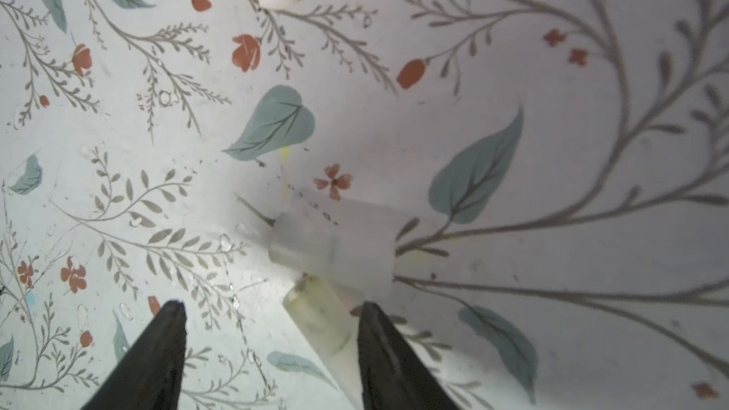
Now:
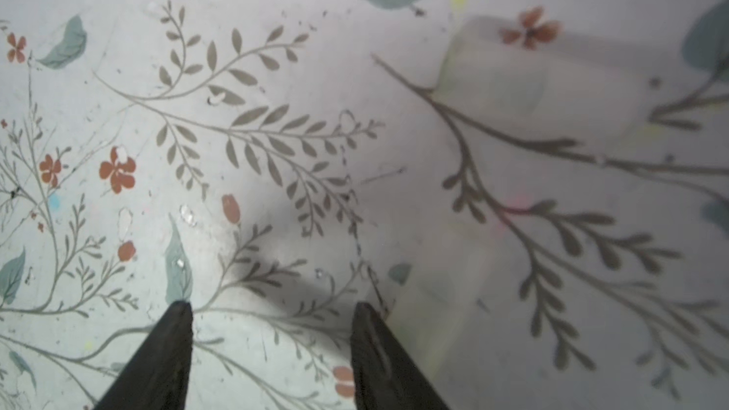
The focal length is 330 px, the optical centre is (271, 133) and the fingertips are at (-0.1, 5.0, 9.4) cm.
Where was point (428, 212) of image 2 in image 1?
[287, 312]
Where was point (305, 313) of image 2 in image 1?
[215, 389]
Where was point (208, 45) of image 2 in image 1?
[125, 181]
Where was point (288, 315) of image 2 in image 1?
[203, 391]
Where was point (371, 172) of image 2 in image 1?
[245, 281]
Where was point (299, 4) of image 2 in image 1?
[183, 154]
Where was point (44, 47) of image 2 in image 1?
[12, 178]
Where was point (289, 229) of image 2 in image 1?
[196, 323]
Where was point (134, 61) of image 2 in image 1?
[77, 191]
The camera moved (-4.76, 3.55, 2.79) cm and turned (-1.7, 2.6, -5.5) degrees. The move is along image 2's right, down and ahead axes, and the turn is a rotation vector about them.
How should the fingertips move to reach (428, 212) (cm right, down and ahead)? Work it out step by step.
Same point in image 1: (287, 312)
Lens distortion: small
Corrected for the turn = (287, 312) rotated by (1.7, -2.6, 5.5) degrees = (255, 300)
Disparity in x = 255 - 428 = -173 px
Pixels from centre = 255 - 271 = -16 px
Depth = (focal length * move right - pixels from centre * move ahead) / disparity = (330 * (-4.76) - (-16) * 2.79) / (-173) = (-1570.8 - (-44.64)) / (-173) = -1526.16 / (-173) = 8.8 cm
Right of the camera = (x - centre x) * depth / focal length = (428 - 271) * 8.8 / 330 = 4.2 cm
Down from the camera = (y - centre y) * depth / focal length = (212 - 133) * 8.8 / 330 = 2.1 cm
Offset = (right, down, depth) - fingertips = (4.2, 2.1, 8.8) - (-0.1, 5.0, 9.4) = (4.3, -2.9, -0.6) cm
Between the fingers? no
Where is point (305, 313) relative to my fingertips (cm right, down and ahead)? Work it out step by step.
Same point in image 1: (215, 389)
Lens distortion: small
Corrected for the turn = (215, 389) rotated by (1.7, -2.6, 5.5) degrees = (177, 369)
Disparity in x = 177 - 305 = -128 px
Pixels from centre = 177 - 271 = -94 px
Depth = (focal length * move right - pixels from centre * move ahead) / disparity = (330 * (-4.76) - (-94) * 2.79) / (-128) = (-1570.8 - (-262.26)) / (-128) = -1308.54 / (-128) = 10.2 cm
Right of the camera: about 1.0 cm
Down from the camera: about 5.2 cm
Offset = (right, down, depth) - fingertips = (1.0, 5.2, 10.2) - (-0.1, 5.0, 9.4) = (1.1, 0.2, 0.8) cm
Between the fingers? maybe
